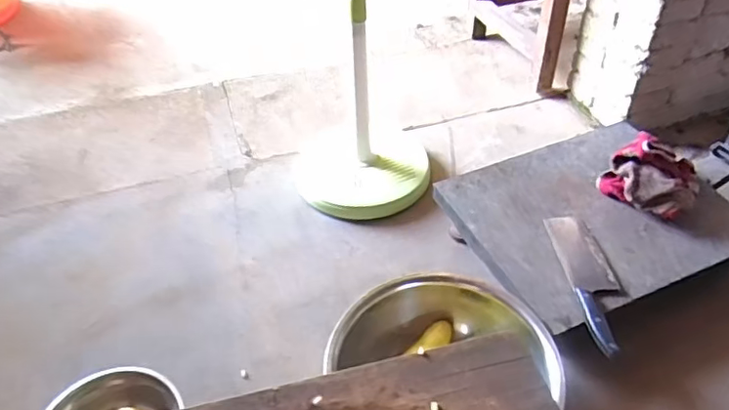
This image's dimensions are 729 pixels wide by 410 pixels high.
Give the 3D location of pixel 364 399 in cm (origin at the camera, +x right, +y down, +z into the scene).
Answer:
(-0.1, 20.9, 61.3)

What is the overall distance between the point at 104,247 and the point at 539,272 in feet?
2.924

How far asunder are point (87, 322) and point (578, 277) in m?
0.910

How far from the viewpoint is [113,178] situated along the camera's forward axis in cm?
143.8

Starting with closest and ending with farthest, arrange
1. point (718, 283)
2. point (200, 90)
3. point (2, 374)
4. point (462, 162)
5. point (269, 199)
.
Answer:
point (2, 374) → point (718, 283) → point (269, 199) → point (462, 162) → point (200, 90)

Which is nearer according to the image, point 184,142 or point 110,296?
point 110,296

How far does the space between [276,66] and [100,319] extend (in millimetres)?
1020

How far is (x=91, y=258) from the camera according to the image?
1.194 meters

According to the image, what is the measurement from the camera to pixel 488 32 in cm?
180.6

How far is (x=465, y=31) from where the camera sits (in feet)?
6.252

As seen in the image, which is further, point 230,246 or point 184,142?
point 184,142

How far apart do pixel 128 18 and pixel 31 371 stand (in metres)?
1.512

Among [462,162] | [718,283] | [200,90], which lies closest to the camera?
[718,283]

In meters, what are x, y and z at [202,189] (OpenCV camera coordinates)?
(-0.388, -0.036, 1.371)

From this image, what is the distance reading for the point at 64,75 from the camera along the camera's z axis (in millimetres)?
1810

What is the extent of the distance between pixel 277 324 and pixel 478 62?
111.1 centimetres

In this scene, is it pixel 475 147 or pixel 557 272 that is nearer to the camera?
pixel 557 272

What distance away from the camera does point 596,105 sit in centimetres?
154.1

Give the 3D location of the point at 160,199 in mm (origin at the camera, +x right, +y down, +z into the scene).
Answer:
(-479, -13, 1344)

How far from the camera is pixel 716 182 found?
1.253 metres

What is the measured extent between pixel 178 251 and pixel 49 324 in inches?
10.87

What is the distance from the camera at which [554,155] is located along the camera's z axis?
4.249 ft

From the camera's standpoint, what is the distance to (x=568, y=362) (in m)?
1.009
